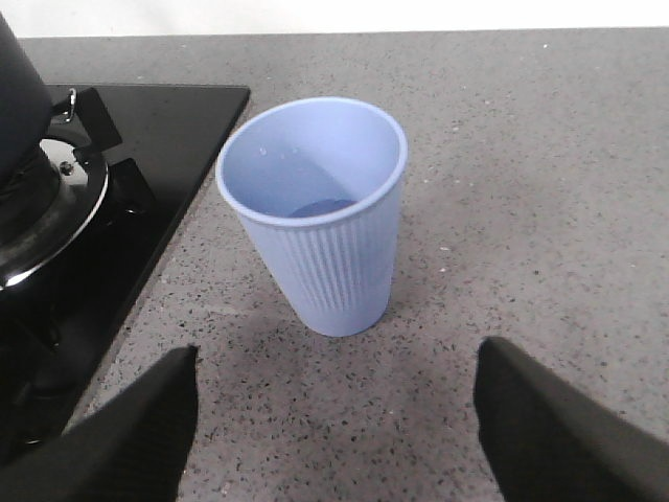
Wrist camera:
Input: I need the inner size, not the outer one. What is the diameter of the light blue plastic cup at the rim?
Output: 2.9 inches.
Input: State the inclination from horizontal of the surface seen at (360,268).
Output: 84°.
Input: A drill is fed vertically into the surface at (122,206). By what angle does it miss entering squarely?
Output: 0°.
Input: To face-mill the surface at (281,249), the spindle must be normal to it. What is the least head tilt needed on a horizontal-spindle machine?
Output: 6°.
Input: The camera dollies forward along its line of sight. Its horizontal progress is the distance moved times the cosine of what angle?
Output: 49°.
